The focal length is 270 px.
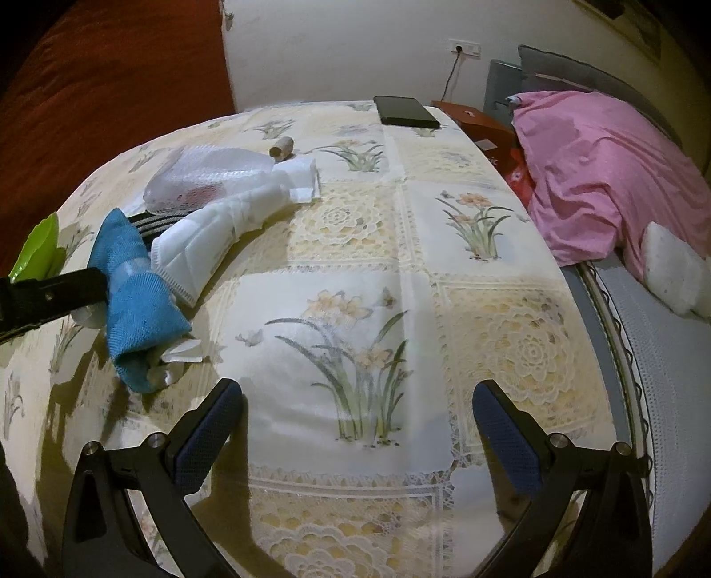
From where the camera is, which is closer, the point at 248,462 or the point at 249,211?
the point at 248,462

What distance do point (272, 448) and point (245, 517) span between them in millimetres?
35

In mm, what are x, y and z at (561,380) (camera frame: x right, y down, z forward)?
(107, 41, 109)

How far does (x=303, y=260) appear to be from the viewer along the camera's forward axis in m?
0.16

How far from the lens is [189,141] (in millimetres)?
311

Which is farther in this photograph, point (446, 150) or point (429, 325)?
point (446, 150)

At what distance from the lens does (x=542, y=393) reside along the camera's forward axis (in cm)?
10.6

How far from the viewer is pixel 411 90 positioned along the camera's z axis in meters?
1.23

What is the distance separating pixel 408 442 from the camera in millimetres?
99

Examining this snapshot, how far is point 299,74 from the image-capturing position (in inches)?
46.51

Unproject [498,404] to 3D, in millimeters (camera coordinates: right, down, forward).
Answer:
(50, 36, 82)

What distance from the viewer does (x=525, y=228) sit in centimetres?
17.7

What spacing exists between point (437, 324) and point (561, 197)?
2.985 ft

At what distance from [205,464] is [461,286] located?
146 mm

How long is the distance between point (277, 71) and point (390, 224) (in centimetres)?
172.4

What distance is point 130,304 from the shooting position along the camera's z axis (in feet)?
0.30

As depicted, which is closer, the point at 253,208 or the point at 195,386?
the point at 195,386

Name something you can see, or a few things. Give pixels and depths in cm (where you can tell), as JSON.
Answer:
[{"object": "pink blanket", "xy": [600, 165]}, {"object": "cardboard roll", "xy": [282, 148], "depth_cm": 22.2}, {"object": "black tablet", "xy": [407, 111], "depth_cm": 31.5}]
